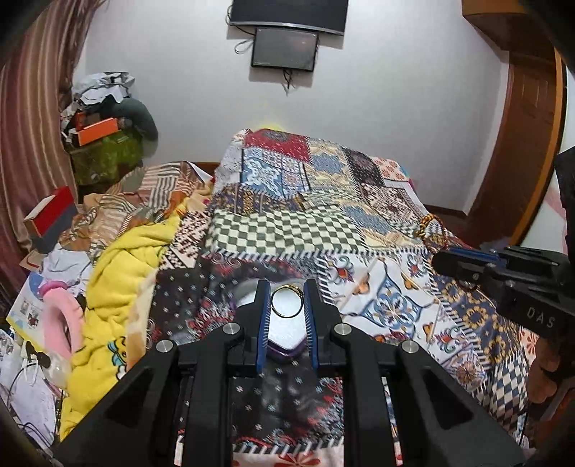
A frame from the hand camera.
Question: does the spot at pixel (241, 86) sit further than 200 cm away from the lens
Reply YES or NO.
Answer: NO

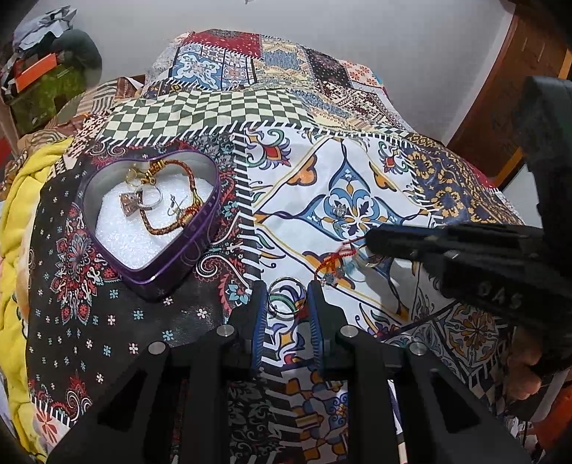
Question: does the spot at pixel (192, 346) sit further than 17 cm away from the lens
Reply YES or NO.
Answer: NO

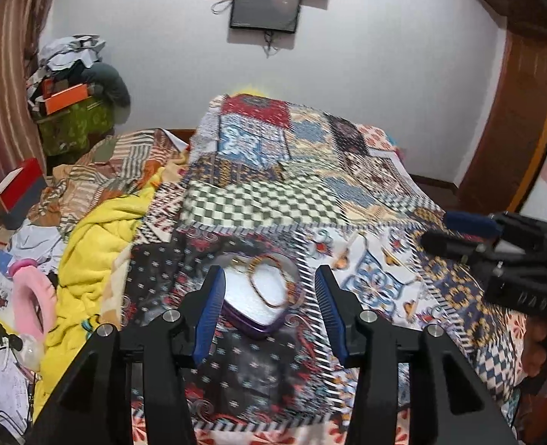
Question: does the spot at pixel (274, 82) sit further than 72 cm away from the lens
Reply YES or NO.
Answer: YES

